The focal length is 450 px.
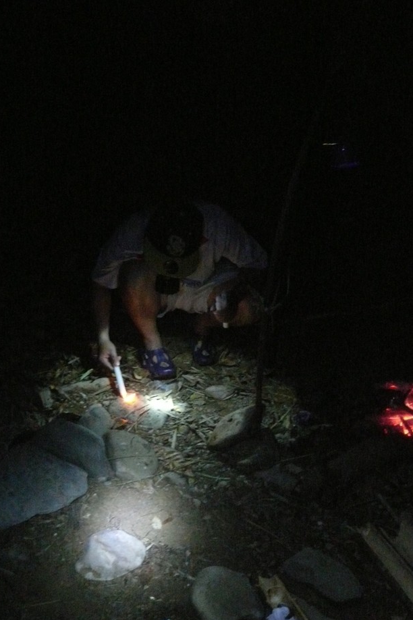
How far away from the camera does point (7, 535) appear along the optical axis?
2960 millimetres

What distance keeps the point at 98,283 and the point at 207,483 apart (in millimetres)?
2323

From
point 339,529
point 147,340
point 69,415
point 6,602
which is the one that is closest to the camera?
point 6,602

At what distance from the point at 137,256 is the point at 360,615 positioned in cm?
353

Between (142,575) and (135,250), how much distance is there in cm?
295

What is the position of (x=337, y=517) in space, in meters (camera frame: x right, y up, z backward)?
(0.93, -1.47, -3.20)

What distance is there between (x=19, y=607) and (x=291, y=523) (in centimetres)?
178

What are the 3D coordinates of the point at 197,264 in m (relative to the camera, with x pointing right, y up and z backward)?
(-0.09, 0.47, -4.62)

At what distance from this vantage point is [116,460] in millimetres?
3565

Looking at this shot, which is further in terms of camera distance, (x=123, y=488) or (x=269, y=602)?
(x=123, y=488)

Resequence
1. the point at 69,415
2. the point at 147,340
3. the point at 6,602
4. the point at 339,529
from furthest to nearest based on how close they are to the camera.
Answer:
the point at 147,340 → the point at 69,415 → the point at 339,529 → the point at 6,602

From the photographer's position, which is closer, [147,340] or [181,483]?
[181,483]

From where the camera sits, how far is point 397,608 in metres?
2.66

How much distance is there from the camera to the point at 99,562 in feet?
9.20

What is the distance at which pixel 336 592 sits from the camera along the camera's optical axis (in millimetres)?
2690

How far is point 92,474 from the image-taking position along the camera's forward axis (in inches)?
137

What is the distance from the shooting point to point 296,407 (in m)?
4.33

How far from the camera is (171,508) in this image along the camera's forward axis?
328cm

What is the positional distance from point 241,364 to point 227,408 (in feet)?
2.52

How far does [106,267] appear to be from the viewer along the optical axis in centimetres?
468

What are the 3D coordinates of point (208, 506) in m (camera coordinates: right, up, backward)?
(0.01, -1.44, -3.32)

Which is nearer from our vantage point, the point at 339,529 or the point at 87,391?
the point at 339,529

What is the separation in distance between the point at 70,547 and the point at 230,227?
330 cm
